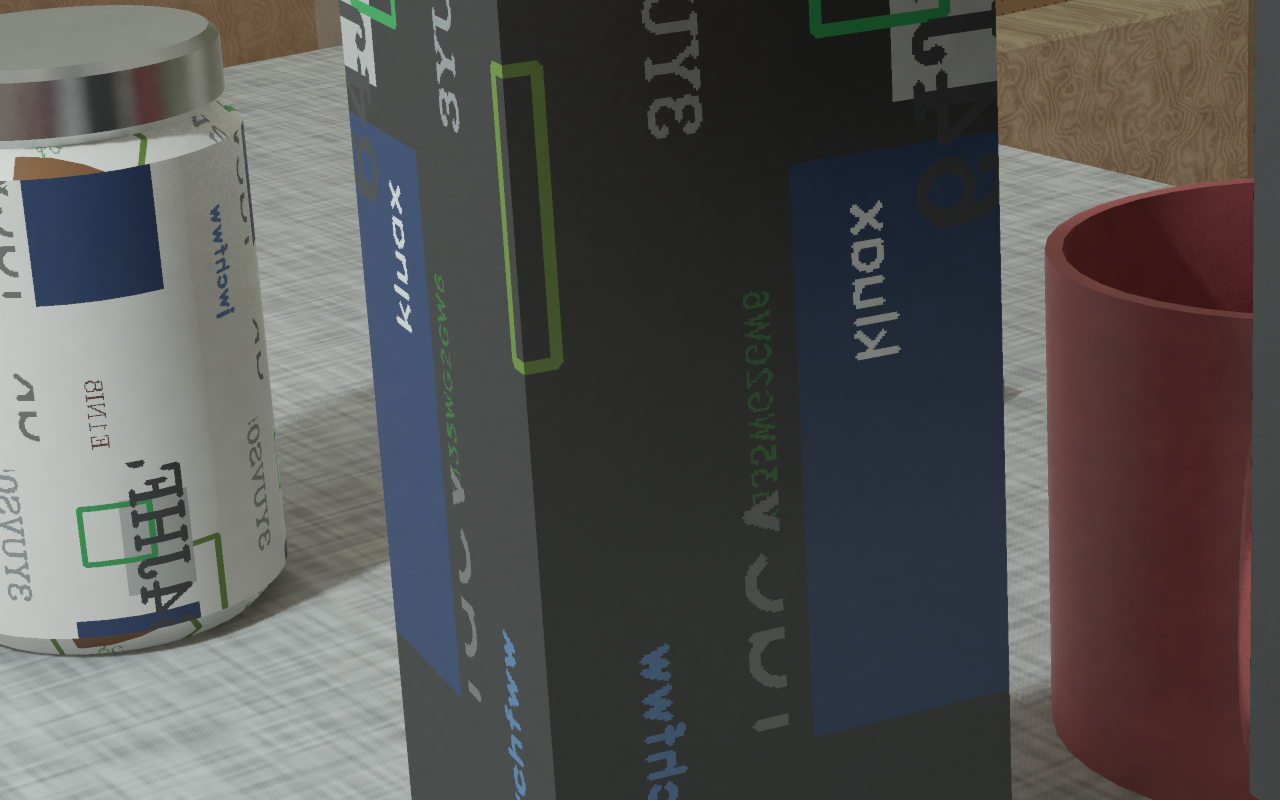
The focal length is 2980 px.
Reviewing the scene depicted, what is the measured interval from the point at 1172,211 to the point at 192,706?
20.8 cm

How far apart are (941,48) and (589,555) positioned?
84 mm

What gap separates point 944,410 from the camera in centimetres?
42.0

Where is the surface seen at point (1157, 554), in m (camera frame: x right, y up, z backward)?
(0.086, -0.026, -0.494)

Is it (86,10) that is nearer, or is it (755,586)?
(755,586)

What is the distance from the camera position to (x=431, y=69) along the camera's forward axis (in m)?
0.406

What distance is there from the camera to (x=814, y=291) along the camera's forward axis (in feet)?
1.334

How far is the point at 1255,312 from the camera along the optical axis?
12.52 inches

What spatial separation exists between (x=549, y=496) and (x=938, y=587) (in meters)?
0.064

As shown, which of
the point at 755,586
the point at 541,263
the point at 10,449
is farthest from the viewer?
the point at 10,449

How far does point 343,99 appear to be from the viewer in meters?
1.075

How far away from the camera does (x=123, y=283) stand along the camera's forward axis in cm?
57.1

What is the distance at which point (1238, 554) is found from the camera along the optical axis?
485 millimetres

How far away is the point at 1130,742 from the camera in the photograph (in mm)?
510

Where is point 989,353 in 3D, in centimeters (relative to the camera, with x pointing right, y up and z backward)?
(4.9, 0.7, -42.0)

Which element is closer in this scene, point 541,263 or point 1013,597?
point 541,263

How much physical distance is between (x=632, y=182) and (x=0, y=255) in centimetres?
21.2

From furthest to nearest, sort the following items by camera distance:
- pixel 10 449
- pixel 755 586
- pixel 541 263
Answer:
pixel 10 449
pixel 755 586
pixel 541 263

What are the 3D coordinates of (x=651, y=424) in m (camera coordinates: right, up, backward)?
(0.002, -0.003, -0.402)

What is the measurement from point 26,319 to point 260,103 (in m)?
0.516

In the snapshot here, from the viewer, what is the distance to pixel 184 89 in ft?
1.884
